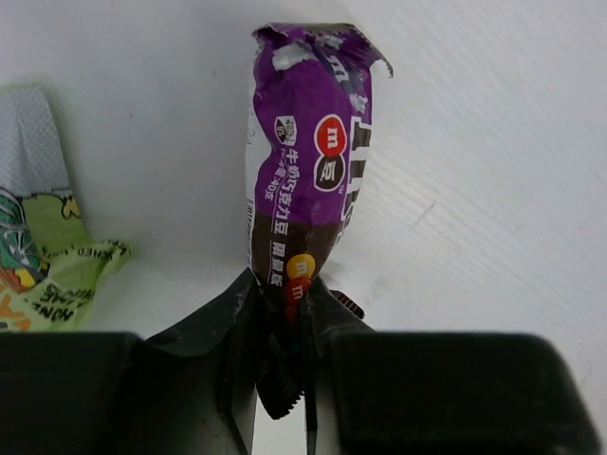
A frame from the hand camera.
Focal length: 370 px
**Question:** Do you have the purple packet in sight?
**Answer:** yes

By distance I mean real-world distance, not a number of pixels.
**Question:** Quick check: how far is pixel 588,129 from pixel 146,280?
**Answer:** 19.5 cm

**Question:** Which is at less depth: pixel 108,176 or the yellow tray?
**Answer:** not in the image

